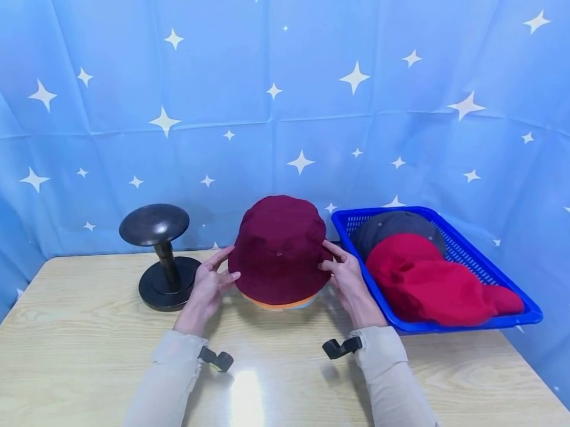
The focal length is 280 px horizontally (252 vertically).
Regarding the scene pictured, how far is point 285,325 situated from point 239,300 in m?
0.114

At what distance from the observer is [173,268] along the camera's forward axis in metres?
0.587

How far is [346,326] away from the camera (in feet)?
1.918

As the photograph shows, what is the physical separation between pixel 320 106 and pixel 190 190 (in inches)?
13.40

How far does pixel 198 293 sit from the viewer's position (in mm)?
484

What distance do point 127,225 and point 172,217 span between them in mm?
77

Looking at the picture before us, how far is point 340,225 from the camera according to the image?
0.699 m

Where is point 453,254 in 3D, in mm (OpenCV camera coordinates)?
(366, 99, 670)

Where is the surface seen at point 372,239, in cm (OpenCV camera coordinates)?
(19.2, 6.4, 65.7)

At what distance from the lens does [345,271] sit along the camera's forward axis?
502 millimetres

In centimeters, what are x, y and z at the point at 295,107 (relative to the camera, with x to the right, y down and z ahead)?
(1.9, -23.6, 56.9)

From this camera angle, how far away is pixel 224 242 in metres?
0.722

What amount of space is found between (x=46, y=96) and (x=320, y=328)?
2.388 ft

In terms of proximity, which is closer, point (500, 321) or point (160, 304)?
point (500, 321)

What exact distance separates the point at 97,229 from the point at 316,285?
54.1cm

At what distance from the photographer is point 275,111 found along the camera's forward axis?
565 mm

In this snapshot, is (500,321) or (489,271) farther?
(489,271)

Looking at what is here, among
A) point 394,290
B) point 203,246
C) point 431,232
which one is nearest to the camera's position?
point 394,290

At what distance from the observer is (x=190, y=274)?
63.7cm

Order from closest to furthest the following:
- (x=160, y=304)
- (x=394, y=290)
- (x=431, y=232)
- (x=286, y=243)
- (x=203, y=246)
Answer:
(x=286, y=243) → (x=394, y=290) → (x=160, y=304) → (x=431, y=232) → (x=203, y=246)

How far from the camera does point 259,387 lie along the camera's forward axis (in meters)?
0.471

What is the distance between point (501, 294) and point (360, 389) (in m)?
0.297

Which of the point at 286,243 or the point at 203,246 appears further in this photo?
the point at 203,246
